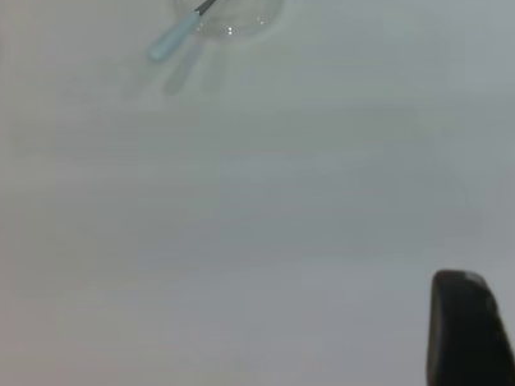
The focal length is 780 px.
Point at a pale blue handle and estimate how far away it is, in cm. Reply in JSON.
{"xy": [171, 38], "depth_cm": 57.9}
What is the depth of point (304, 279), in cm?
47.9
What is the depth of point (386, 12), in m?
0.586
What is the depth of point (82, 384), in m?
0.451
